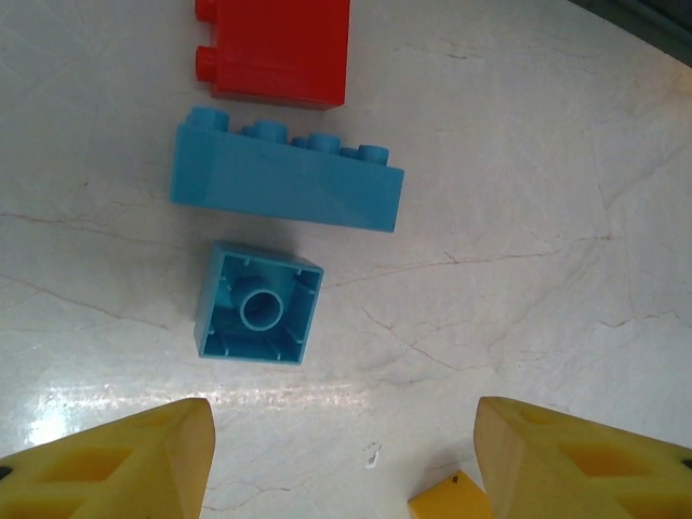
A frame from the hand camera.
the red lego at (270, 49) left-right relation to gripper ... Left
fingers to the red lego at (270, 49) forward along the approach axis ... 65 millimetres
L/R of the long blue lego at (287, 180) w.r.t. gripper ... Left
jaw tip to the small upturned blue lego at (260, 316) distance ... 49 millimetres
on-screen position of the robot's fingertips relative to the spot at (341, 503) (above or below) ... Above
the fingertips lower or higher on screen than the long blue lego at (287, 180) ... Lower
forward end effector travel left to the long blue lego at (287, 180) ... 42 millimetres
